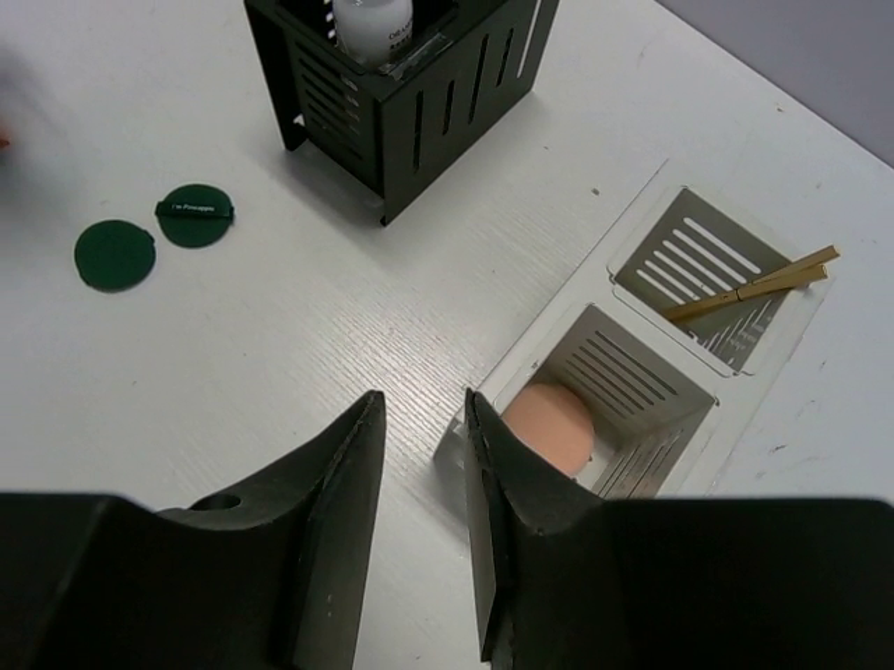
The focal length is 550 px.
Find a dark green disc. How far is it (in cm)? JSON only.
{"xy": [113, 251], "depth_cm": 38.2}
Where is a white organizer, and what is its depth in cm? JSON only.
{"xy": [672, 394], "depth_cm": 27.1}
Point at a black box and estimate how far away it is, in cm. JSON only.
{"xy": [398, 126], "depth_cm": 32.6}
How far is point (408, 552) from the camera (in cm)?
33.8
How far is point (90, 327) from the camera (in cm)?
36.8
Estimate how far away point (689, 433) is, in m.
0.250
